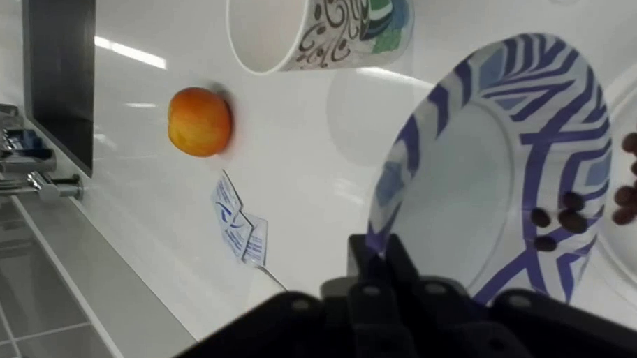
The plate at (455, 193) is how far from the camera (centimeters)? Somewhere near 20.3 cm.
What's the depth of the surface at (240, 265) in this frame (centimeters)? I'd estimate 60.6 cm.
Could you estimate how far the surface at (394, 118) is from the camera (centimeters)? Around 41.1 cm.
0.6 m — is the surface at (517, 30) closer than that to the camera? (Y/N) Y
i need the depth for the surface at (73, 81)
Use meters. Around 1.053 m.
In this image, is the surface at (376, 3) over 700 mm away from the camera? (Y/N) N
